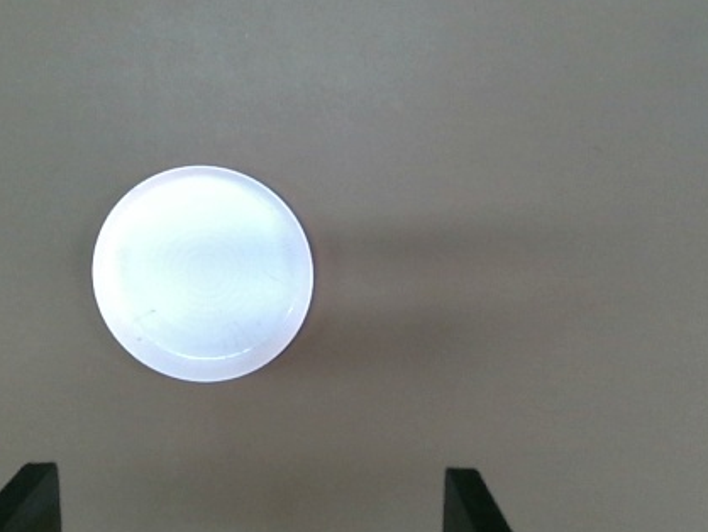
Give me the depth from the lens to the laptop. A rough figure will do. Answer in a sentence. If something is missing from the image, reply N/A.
N/A
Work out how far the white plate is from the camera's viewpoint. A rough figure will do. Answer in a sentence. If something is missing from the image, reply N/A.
I'd estimate 55 centimetres.
